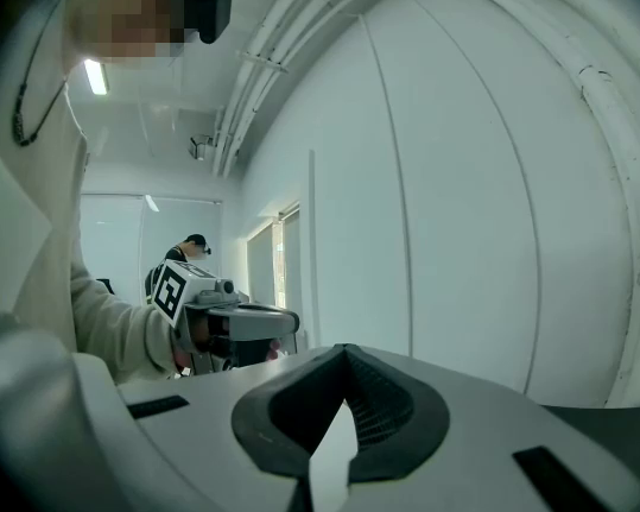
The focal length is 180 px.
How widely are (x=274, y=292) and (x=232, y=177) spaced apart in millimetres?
2185

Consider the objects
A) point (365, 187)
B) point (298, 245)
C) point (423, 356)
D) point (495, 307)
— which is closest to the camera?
point (495, 307)

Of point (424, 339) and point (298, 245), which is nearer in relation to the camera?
point (424, 339)

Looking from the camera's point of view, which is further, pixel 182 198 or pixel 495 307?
pixel 182 198

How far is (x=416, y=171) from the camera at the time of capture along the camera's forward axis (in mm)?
473

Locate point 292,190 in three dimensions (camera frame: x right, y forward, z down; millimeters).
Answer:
(-210, 1296, -487)

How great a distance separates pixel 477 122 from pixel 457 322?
1.804ft

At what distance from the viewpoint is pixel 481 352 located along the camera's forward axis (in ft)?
0.989

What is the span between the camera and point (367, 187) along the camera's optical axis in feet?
2.110

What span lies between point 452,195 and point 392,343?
496mm

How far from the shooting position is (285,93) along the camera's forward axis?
61.24 inches

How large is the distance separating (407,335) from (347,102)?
43.14 inches

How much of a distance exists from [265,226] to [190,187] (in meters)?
1.687

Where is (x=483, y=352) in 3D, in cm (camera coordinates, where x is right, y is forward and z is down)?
(39.2, 29.6, 24.1)

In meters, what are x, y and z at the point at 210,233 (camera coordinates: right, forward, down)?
(-1.752, 2.675, -0.353)

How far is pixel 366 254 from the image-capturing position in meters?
0.644

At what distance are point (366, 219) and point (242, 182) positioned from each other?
2.840 meters

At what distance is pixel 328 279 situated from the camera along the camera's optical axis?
83.7 cm

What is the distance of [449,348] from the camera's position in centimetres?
37.2

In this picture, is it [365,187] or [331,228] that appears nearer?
[365,187]

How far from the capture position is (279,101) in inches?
65.86

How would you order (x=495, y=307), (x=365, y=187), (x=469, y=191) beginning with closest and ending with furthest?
(x=495, y=307), (x=469, y=191), (x=365, y=187)

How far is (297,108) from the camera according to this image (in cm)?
126.4
